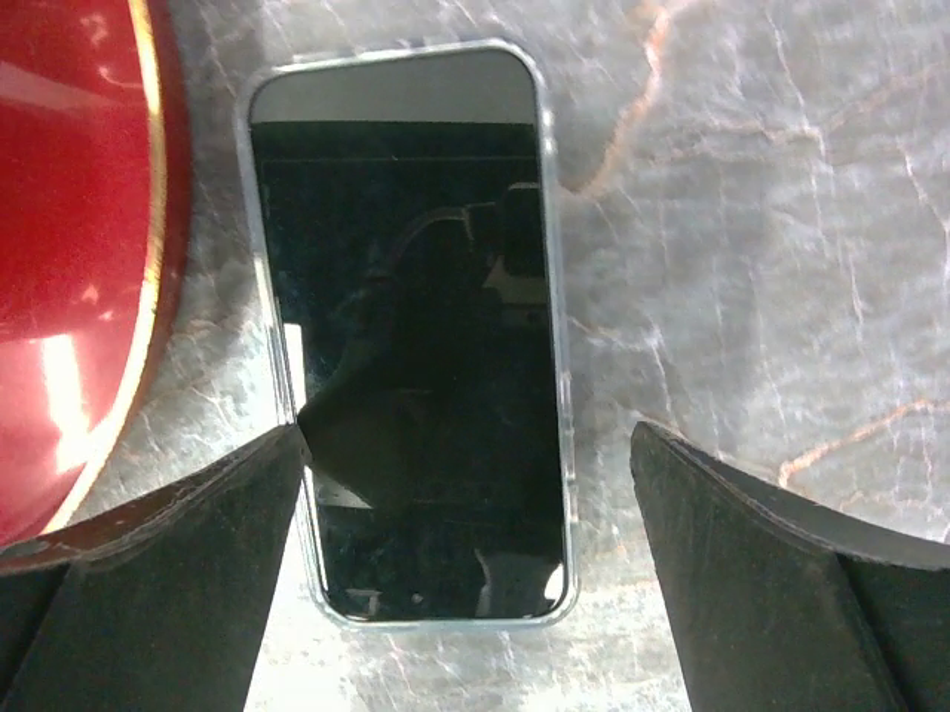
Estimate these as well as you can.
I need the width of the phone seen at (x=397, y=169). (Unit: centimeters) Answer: Roughly 8 cm
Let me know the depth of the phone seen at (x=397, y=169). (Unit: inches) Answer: Roughly 6 in
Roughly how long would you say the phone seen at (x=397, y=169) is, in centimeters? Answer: Roughly 16 cm
